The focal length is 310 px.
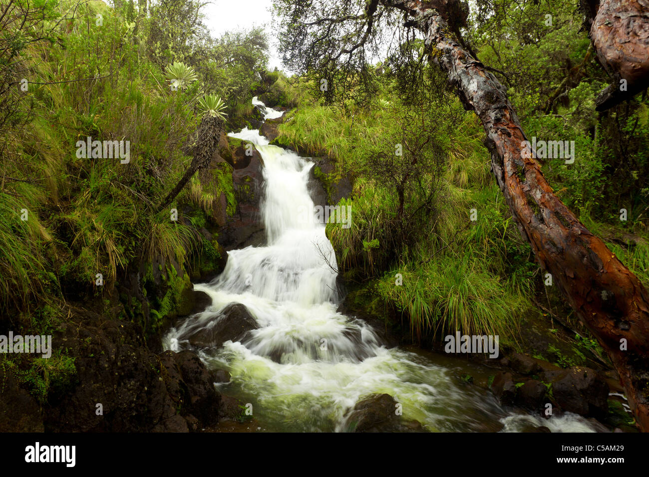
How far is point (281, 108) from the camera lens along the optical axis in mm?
18281

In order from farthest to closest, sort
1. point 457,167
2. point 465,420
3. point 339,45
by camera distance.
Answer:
point 457,167
point 339,45
point 465,420

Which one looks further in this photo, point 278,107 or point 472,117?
point 278,107

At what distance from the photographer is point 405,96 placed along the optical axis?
18.4 ft

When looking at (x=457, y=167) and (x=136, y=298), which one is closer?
(x=136, y=298)

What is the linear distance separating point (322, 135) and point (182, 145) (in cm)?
698

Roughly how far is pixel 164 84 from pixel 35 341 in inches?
227

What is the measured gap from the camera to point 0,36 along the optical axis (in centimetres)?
282

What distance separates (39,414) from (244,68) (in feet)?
55.7

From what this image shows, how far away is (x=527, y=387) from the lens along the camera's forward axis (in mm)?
4023

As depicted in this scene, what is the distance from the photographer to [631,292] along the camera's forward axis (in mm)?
1229

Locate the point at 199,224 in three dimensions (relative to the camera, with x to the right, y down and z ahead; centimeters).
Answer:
(-304, -35, 765)

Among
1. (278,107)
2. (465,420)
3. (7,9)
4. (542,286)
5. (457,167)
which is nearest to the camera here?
(7,9)

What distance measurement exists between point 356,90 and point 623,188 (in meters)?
5.43

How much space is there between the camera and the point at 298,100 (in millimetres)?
16938

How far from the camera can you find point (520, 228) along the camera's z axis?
1.66 metres

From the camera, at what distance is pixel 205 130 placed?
4402 mm

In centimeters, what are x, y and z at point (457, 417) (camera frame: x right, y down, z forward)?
(167, 225, 394)

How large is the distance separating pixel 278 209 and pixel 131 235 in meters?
5.92

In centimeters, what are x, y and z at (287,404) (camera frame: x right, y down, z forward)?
(-47, 212, 401)

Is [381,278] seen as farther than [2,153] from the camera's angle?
Yes

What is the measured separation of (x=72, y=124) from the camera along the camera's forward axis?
3.92 meters

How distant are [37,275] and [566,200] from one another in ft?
25.3
